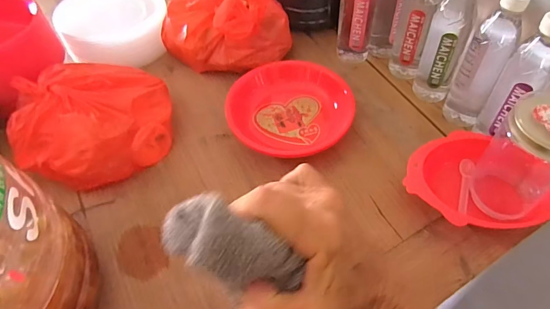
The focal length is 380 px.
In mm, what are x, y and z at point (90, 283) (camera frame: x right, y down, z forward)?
(-188, 132, 440)

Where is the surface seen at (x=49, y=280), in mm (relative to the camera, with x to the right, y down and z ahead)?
(-195, 110, 378)

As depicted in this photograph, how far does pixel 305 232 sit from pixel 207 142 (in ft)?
1.352

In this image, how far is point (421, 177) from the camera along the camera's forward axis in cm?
48.9

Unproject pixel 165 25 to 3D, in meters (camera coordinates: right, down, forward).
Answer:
(-0.185, -0.224, 0.683)

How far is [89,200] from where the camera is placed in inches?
22.34

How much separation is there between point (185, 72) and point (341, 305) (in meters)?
0.573

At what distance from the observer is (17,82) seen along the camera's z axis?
22.59 inches

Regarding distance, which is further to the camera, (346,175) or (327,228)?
(346,175)

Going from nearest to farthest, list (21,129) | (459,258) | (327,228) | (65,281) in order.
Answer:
(327,228) < (65,281) < (459,258) < (21,129)

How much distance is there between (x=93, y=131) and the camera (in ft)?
1.737

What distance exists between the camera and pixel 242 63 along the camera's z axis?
2.201 ft

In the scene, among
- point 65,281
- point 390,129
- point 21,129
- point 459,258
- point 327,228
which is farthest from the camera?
point 390,129

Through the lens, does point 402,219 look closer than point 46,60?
Yes

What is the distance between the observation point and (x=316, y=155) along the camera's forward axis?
56.7 cm

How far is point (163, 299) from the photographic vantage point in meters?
0.479

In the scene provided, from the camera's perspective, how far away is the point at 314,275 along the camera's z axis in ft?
0.723

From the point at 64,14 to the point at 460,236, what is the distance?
709mm

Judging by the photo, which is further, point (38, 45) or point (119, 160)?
point (38, 45)

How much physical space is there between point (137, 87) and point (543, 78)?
0.551 metres

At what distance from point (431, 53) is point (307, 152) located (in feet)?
0.805

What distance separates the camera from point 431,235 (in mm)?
491

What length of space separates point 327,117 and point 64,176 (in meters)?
0.367
